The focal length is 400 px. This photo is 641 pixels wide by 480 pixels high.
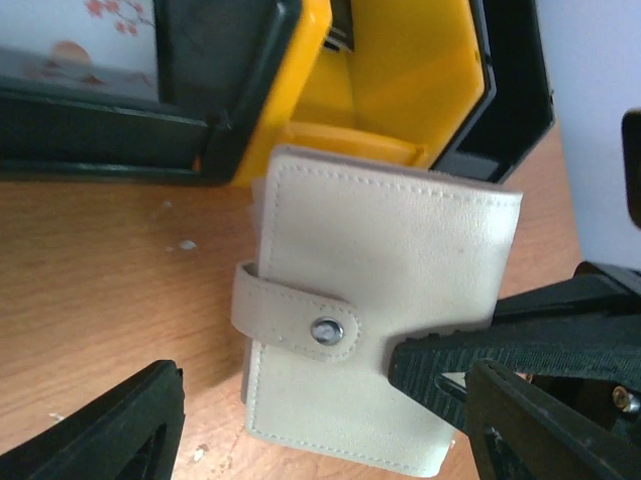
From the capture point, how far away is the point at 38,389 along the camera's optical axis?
12.3 cm

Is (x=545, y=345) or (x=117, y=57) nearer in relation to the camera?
(x=545, y=345)

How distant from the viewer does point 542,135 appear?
285 millimetres

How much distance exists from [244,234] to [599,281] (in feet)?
0.463

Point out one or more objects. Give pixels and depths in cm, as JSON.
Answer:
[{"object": "holder", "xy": [390, 270], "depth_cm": 12.1}]

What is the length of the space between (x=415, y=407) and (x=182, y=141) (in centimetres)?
11.7

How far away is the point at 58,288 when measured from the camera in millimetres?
130

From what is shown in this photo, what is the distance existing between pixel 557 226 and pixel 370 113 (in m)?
0.402

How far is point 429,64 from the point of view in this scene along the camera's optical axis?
207 millimetres

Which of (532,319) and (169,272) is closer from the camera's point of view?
(532,319)

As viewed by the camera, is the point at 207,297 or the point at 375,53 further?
the point at 375,53

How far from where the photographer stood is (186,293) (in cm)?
16.0

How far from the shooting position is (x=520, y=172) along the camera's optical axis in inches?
17.46

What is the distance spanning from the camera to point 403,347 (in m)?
0.126

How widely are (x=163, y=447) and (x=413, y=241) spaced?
8.4 cm

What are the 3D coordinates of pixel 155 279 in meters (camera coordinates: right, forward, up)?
(-0.064, 0.153, -0.016)

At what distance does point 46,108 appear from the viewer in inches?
3.81

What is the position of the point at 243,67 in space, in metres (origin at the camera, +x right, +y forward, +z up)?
(-0.024, 0.121, 0.053)
